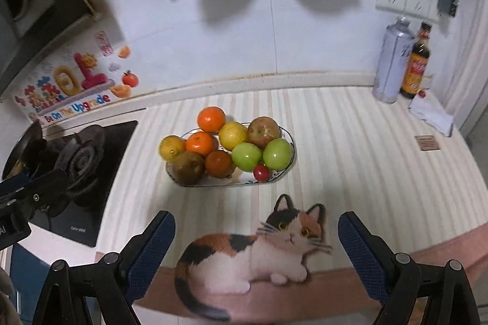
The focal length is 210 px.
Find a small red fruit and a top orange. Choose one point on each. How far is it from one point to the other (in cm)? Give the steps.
Small red fruit: pixel (261, 174), depth ≈ 37.9 cm
Top orange: pixel (212, 117), depth ≈ 44.5 cm
Offset across the image ≈ 15.3 cm
Depth offset = 44.5 - 37.9 = 6.6 cm
Straight-line distance = √(offset across the image² + depth offset²) = √(15.3² + 6.6²) = 16.7 cm
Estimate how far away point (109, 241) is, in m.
0.365
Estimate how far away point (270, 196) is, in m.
0.398
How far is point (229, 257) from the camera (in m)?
0.336
